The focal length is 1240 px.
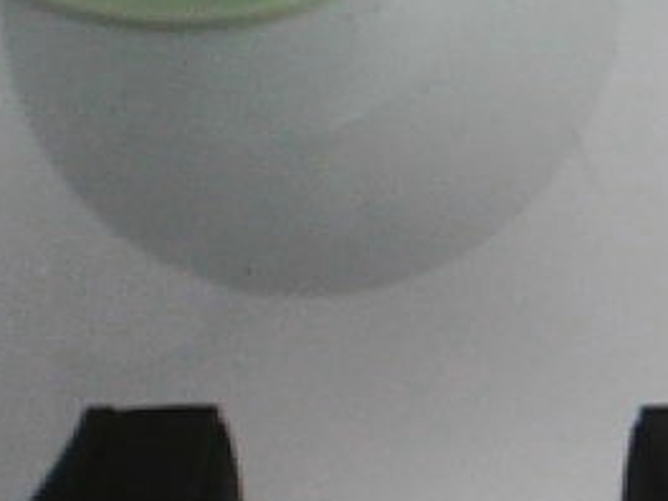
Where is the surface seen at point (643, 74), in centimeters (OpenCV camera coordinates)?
(6.9, -3.9, 27.1)

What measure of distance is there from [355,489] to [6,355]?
0.08 metres

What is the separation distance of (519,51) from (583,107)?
0.061 feet

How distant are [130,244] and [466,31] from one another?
0.285 feet

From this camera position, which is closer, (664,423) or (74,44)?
(664,423)

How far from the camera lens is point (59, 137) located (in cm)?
27.2

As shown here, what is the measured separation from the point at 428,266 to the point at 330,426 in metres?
0.04

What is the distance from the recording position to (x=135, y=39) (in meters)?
0.27

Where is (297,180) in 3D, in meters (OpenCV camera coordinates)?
(-0.008, -0.015, 0.271)

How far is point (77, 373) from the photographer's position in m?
0.27

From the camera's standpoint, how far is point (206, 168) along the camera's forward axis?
0.27 meters

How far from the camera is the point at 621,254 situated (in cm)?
26.7

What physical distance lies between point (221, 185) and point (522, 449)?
3.35 inches

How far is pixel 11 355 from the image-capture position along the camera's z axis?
26.8 centimetres

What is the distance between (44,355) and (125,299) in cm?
2.0

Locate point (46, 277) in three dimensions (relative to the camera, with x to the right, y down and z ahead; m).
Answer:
(-0.061, 0.005, 0.270)

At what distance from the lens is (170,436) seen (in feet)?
0.35

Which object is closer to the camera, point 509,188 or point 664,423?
point 664,423

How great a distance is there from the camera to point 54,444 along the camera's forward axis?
0.874ft

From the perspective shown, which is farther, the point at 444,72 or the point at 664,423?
the point at 444,72

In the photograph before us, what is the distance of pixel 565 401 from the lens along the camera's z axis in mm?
264
